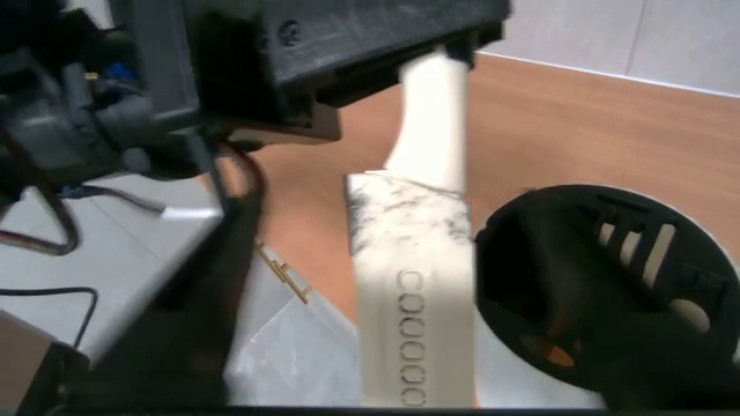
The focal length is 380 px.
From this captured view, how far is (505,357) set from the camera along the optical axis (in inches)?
8.69

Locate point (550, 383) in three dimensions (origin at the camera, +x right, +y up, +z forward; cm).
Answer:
(10.0, -9.6, 20.3)

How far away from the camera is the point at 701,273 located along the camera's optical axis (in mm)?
213

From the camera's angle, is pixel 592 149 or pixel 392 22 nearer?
pixel 392 22

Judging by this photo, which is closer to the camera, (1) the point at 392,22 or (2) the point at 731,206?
(1) the point at 392,22

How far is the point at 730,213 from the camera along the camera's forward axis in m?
0.429

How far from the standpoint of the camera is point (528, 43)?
2.252 feet

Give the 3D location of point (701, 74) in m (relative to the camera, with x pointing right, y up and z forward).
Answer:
(0.475, 0.188, 0.531)

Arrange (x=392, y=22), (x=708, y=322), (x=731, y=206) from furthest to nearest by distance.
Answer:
(x=731, y=206), (x=708, y=322), (x=392, y=22)

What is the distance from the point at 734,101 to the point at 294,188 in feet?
2.241

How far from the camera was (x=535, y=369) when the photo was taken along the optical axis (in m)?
0.209

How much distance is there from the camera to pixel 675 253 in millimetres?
224

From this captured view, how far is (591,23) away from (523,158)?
0.243 meters

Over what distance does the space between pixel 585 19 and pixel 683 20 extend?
0.417 ft

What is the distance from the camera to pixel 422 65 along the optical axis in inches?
4.95

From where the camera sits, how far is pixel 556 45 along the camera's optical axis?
653 mm

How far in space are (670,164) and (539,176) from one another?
0.160 meters

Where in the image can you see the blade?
(412, 289)
